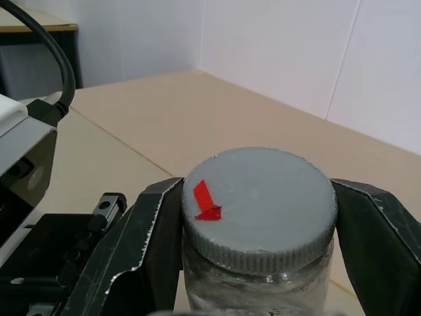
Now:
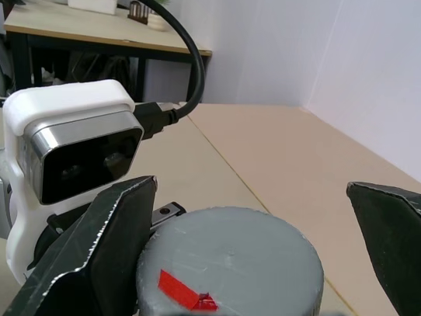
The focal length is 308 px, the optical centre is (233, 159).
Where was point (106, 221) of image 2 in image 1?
on the gripper
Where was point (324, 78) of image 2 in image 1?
[209, 34]
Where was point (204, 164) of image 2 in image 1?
[111, 160]
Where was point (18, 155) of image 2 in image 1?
out of view
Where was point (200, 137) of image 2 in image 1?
[96, 128]
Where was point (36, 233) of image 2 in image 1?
out of view
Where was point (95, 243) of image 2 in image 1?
on the gripper
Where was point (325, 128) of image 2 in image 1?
[223, 86]
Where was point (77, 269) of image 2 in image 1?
on the gripper
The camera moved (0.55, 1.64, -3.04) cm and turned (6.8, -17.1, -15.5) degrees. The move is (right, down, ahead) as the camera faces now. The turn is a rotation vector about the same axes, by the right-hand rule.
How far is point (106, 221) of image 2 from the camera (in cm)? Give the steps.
Same point in image 1: it moves with the camera, so can't triangulate
Estimated depth: about 6.5 cm
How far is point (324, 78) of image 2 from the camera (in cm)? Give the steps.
Same point in image 1: (209, 34)
Lens distortion: small
With the camera's turn undone = (209, 34) rotated by (-6.8, 17.1, 15.5) degrees = (330, 82)
Parallax in x = 330 - 324 = 6 px, too small to triangulate
Estimated depth: about 84.7 cm
